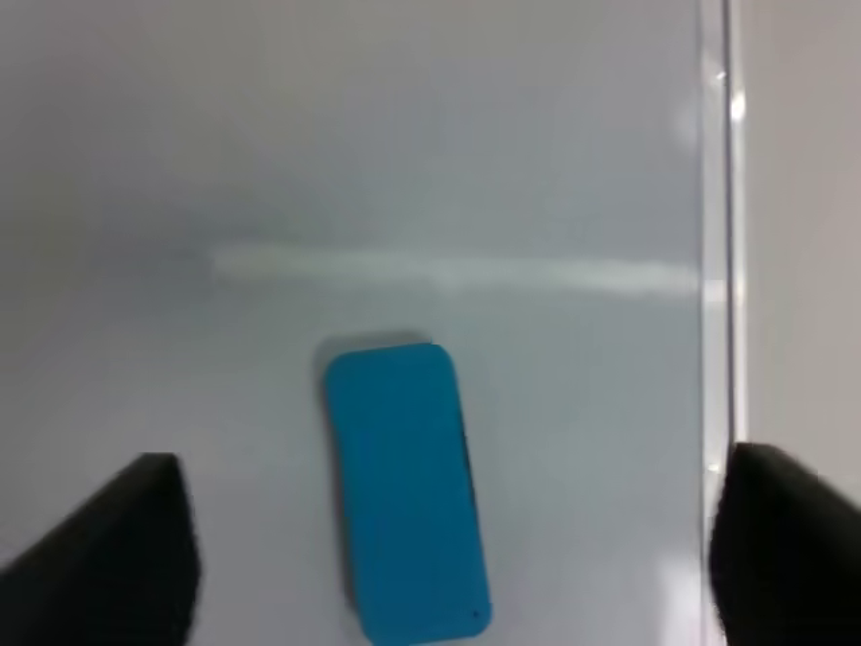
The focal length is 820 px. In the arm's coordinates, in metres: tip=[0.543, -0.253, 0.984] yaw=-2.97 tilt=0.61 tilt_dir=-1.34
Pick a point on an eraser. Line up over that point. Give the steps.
Eraser: at (404, 491)
Where the gripper would land: (441, 509)
Gap right in the image ≈ -0.014 m
Gap up in the image ≈ 0.007 m
Image right, in the arm's axes = (cos(yaw), sin(yaw)) = (cos(-2.97), sin(-2.97)) = (-0.985, -0.171)
Image up, in the arm's axes = (-sin(yaw), cos(yaw)) = (0.171, -0.985)
Move = gap right × image right + gap up × image up = -0.014 × (-0.985, -0.171) + 0.007 × (0.171, -0.985) = (0.015, -0.005) m
Goal = tip + move = (0.543, -0.253) + (0.015, -0.005) = (0.558, -0.258) m
Distance to move = √(0.015² + (-0.005)²) = 0.016 m
Lined up to begin with (within 0.02 m)? 0.016 < 0.02, so yes
